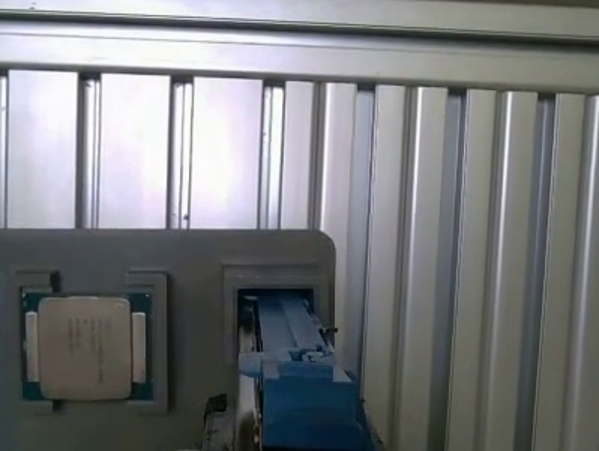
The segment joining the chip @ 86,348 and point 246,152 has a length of 0.105 m.
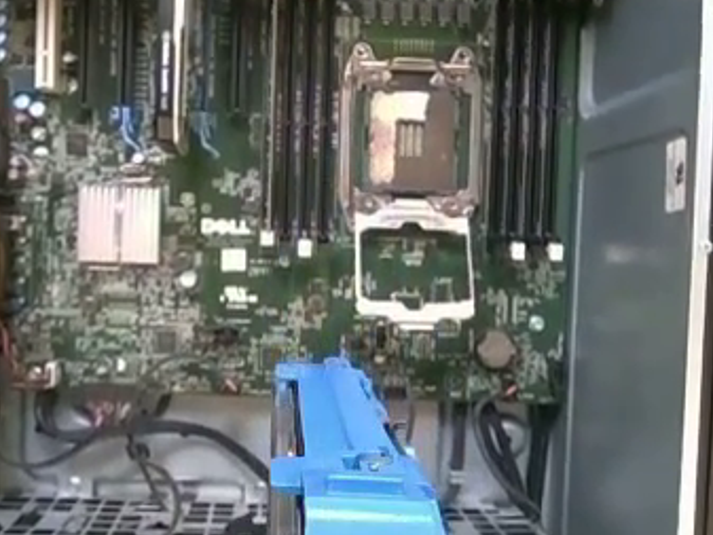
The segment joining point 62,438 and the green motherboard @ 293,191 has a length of 0.185 m.
